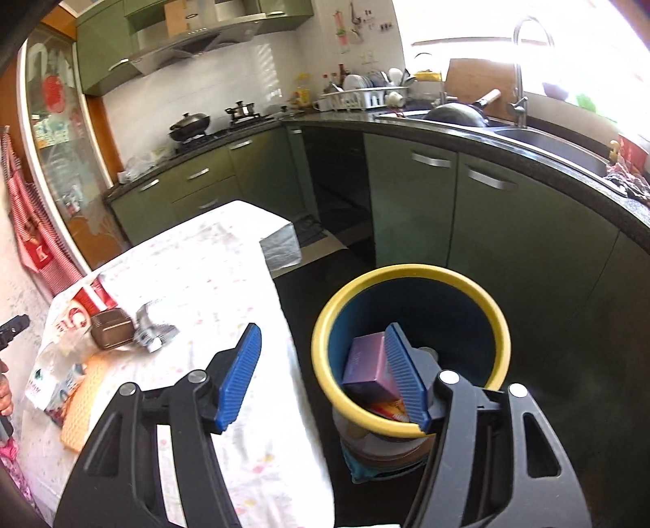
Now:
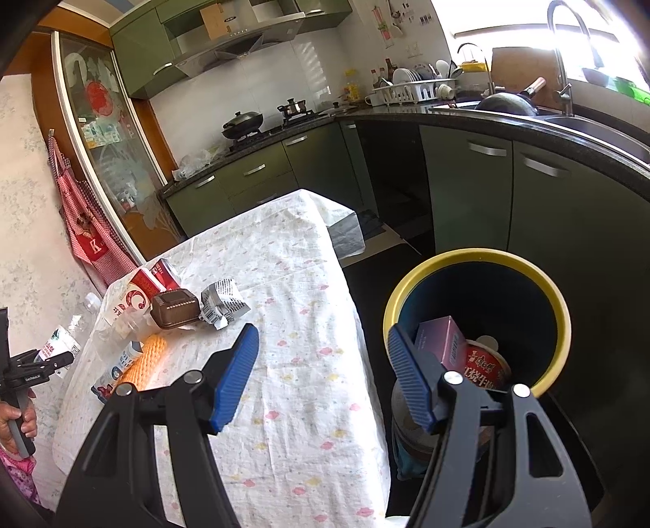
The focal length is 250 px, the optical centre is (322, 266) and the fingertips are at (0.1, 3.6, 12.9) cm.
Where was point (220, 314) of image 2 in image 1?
[153, 336]
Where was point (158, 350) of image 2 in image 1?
[100, 371]
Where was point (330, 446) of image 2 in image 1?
[260, 470]
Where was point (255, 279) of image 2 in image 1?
[187, 298]
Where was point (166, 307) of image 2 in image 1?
[103, 328]
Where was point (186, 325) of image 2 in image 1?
[123, 346]
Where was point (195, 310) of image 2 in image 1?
[130, 331]
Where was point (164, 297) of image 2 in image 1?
[101, 317]
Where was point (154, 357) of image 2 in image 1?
[97, 379]
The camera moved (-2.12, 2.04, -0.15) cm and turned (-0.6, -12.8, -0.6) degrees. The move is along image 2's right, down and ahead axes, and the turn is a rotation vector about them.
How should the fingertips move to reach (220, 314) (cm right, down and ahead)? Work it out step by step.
Same point in image 1: (153, 336)
Lens distortion: too large to triangulate
Estimated depth ~ 27.4 cm
Right of the camera ~ -12.0 cm
Down from the camera ~ 5.7 cm
From the fingertips = (right, down, depth) - fingertips = (-12.0, 5.7, 27.4) - (0.1, 3.6, 12.9) = (-12.1, 2.1, 14.5) cm
Between the fingers? no
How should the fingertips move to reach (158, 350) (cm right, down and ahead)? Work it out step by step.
Same point in image 1: (100, 371)
Lens distortion: too large to triangulate
Estimated depth ~ 26.0 cm
Right of the camera ~ -21.3 cm
Down from the camera ~ 10.9 cm
From the fingertips = (right, down, depth) - fingertips = (-21.3, 10.9, 26.0) - (0.1, 3.6, 12.9) = (-21.4, 7.3, 13.1) cm
Between the fingers? no
